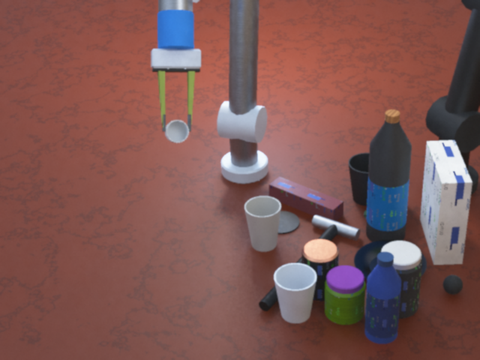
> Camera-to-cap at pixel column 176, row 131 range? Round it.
around 1.7 meters
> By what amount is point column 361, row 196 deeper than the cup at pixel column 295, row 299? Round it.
around 0.4 meters
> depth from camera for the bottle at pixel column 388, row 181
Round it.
around 1.8 meters
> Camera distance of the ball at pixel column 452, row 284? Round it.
around 1.7 meters
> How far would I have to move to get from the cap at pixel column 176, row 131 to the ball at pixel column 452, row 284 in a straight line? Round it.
around 0.6 meters
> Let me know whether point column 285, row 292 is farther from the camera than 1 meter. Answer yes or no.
yes
